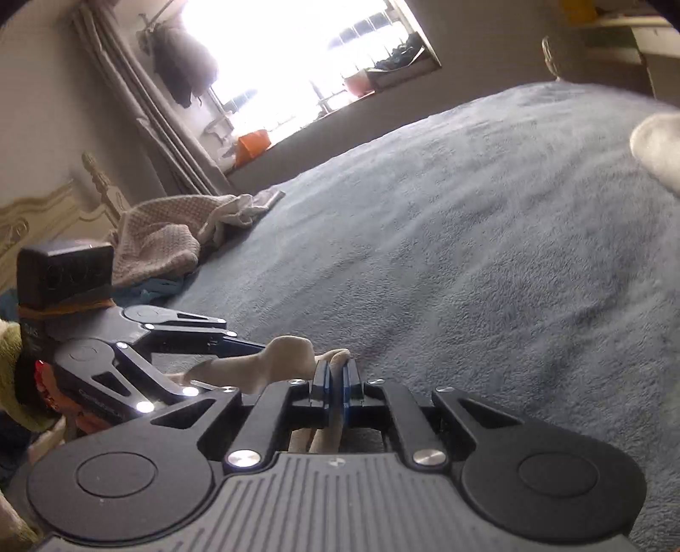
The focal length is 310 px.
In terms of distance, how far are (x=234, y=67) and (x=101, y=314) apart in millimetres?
2675

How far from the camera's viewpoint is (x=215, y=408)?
0.247 feet

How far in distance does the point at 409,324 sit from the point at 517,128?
388 millimetres

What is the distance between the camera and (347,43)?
171.8 cm

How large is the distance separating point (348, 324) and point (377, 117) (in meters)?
1.50

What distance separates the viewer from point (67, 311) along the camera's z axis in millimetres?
162

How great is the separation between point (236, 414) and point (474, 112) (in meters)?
0.72

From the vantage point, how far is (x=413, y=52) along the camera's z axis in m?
1.31

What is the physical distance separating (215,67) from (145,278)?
199.9cm

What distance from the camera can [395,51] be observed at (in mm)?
1445

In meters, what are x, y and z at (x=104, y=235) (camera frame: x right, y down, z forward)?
(-1.238, -0.297, 1.337)

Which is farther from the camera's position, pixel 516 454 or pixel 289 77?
pixel 289 77

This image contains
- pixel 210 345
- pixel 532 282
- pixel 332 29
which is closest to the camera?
pixel 532 282

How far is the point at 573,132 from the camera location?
27.4 cm

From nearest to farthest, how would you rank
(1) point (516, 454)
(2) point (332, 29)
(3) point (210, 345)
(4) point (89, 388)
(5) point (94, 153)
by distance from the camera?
(1) point (516, 454)
(4) point (89, 388)
(3) point (210, 345)
(5) point (94, 153)
(2) point (332, 29)

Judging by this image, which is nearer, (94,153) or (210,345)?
(210,345)

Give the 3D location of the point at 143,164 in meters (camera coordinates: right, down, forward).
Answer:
(-1.228, -0.800, 1.613)

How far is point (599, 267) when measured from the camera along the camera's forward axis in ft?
0.44

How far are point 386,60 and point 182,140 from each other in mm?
1270

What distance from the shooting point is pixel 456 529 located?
3.7 cm

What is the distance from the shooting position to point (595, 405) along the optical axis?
3.46 inches

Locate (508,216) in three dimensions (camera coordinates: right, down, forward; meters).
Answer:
(0.135, -0.059, 0.219)

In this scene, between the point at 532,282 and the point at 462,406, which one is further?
the point at 532,282
